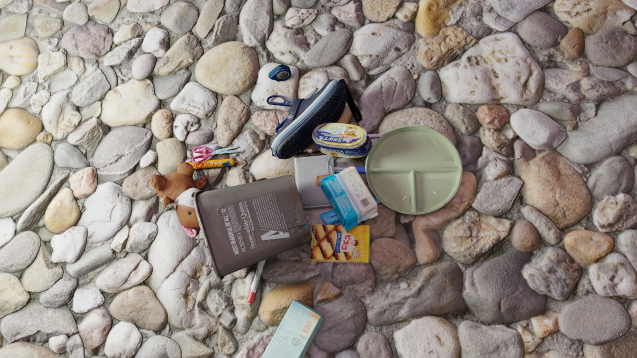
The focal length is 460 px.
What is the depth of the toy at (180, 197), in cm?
115.7
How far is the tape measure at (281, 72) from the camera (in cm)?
126.6
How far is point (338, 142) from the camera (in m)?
1.109
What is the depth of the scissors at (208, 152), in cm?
122.9
